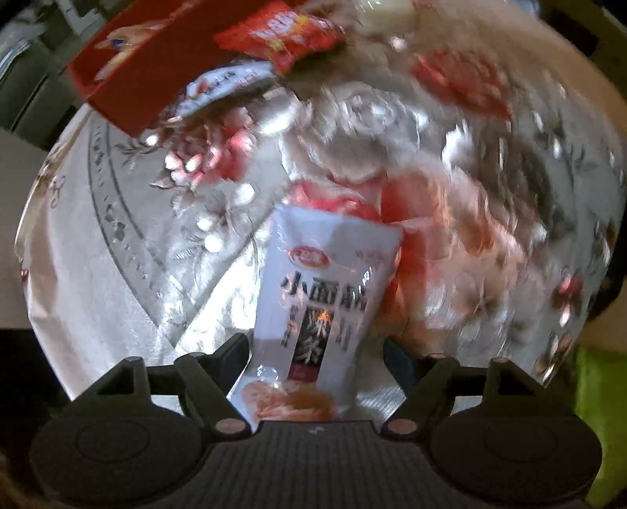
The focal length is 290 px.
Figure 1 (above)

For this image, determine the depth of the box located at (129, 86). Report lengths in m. 0.16
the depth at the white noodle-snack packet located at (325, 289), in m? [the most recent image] 0.14
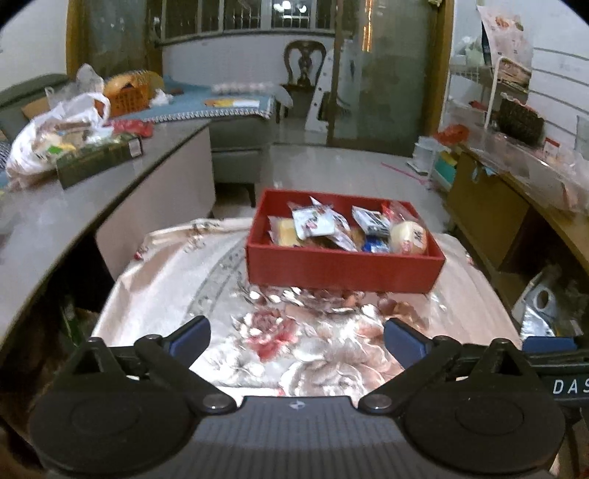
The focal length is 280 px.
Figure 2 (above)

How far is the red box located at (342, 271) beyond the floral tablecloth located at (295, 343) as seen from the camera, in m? 0.05
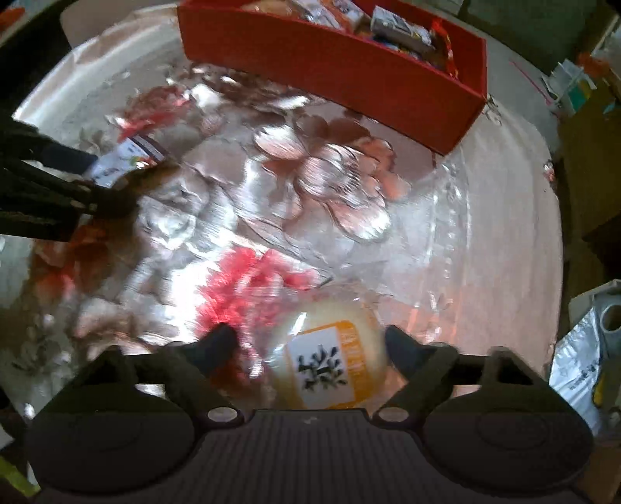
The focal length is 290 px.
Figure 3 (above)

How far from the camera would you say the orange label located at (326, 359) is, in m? 0.11
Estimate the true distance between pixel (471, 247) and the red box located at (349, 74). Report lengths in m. 0.16
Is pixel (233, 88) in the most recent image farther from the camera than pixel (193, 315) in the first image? yes
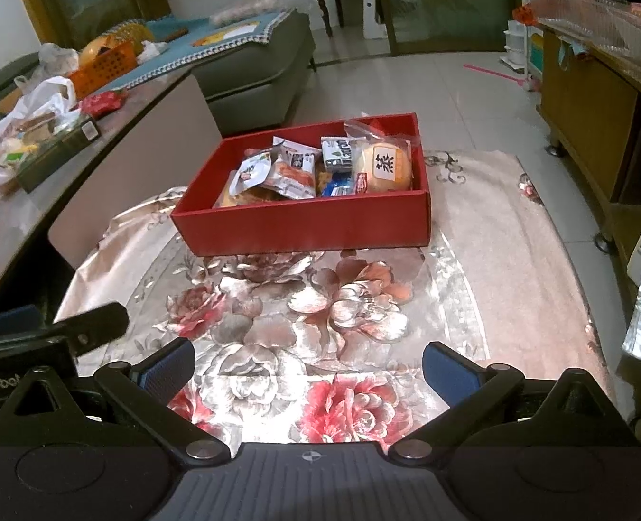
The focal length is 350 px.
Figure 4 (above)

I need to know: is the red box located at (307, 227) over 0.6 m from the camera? no
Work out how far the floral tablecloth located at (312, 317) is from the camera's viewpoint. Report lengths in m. 0.33
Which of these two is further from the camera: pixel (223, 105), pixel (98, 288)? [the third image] pixel (223, 105)
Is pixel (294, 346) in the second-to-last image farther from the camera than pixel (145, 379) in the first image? yes
